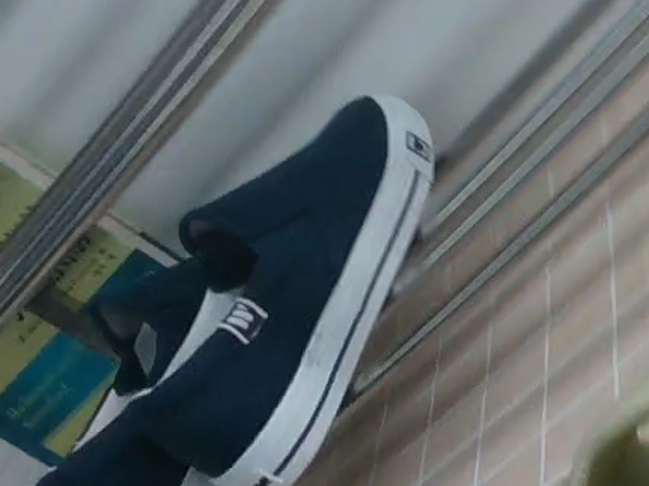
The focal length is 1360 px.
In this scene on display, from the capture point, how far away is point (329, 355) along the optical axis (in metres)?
0.734

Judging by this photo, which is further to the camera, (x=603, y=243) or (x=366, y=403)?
(x=366, y=403)

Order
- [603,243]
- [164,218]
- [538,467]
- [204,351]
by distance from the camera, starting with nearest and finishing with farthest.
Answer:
1. [538,467]
2. [603,243]
3. [204,351]
4. [164,218]

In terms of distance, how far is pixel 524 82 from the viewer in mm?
862

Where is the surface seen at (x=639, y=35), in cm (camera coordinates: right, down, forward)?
(17.1, -11.5, 73.5)

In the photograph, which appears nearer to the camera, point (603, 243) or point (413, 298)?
point (603, 243)

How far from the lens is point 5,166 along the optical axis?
3.233 feet

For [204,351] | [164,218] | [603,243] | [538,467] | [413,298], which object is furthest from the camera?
[164,218]

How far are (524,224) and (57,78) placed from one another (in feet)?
1.168

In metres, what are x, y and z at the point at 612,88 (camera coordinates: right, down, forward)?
(0.159, -0.087, 0.750)

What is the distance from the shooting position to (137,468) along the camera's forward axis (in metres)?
0.766

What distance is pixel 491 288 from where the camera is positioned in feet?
2.420

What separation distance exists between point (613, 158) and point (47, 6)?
402 millimetres

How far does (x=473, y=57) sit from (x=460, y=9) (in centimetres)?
3.4

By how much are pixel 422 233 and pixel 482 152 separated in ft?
0.248

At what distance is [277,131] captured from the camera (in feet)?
3.037

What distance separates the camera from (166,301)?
835 mm

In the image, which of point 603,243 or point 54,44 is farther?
point 54,44

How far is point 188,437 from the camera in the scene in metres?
0.730

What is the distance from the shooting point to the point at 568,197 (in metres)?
0.716

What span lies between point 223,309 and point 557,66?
0.840 ft

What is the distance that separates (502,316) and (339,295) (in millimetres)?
91

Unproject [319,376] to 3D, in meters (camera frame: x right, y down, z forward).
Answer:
(-0.002, 0.071, 0.729)
